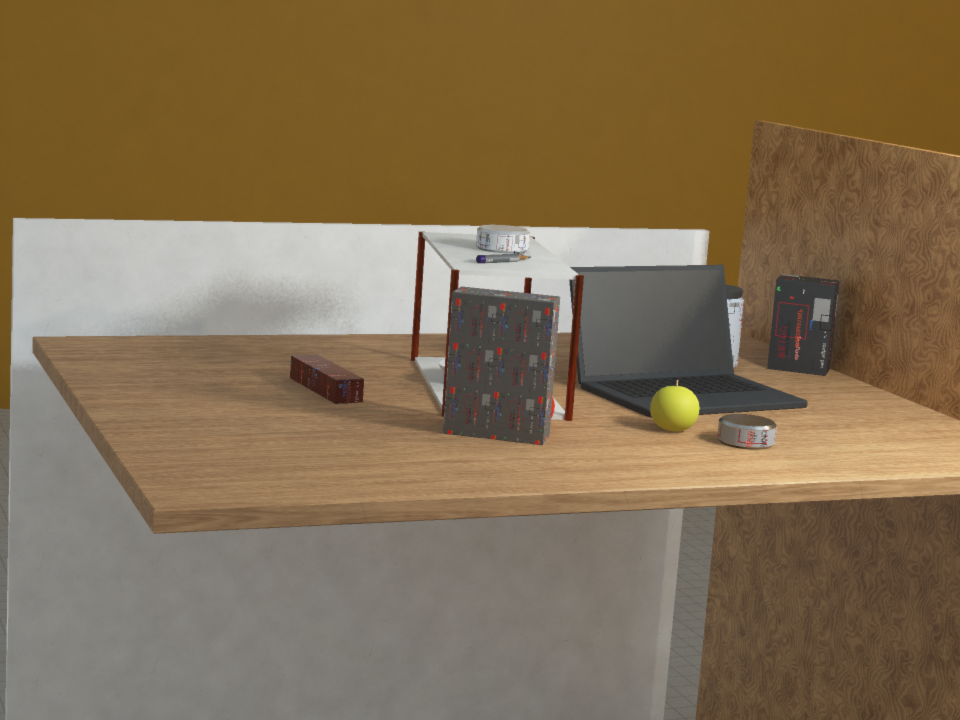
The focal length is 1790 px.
**Question:** What depth does the camera see the box at (327, 379) at?
[A] 4.60 meters
[B] 1.64 meters
[C] 0.98 meters
[D] 2.74 meters
**Answer:** [D]

**Question:** Tell me how far into the scene the marker at (500, 258) sits, measured from the camera.
[A] 3.99 meters
[B] 5.80 meters
[C] 2.74 meters
**Answer:** [C]

**Question:** how far away is the surface at (723, 388) from the box at (327, 379)
[A] 0.45 meters
[B] 0.67 meters
**Answer:** [B]

**Question:** Could you check if the surface at (958, 223) is closer to the camera than 1.5 meters?
[A] No
[B] Yes
**Answer:** [A]

**Question:** What distance is there between the marker at (500, 258) and the surface at (467, 420)?
[A] 0.30 meters
[B] 0.60 meters
**Answer:** [A]

